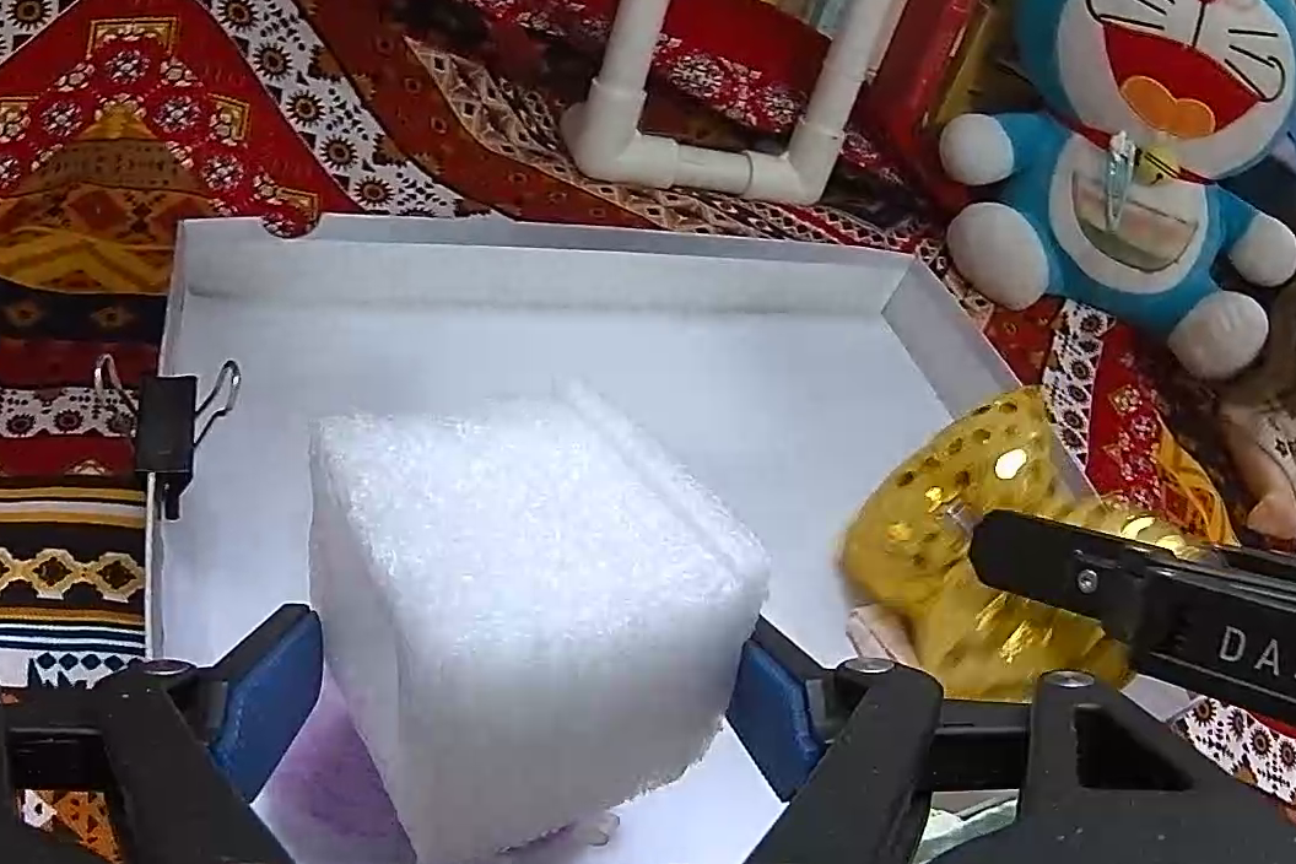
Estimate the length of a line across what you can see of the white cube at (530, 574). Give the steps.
True size ≈ 6.5 cm
Opposite edges: (466, 419), (624, 800)
Apparent size = √((624 - 466)² + (800 - 419)²) = 412 px
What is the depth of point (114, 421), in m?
0.25
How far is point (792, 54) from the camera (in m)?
0.41
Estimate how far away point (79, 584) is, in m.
0.21
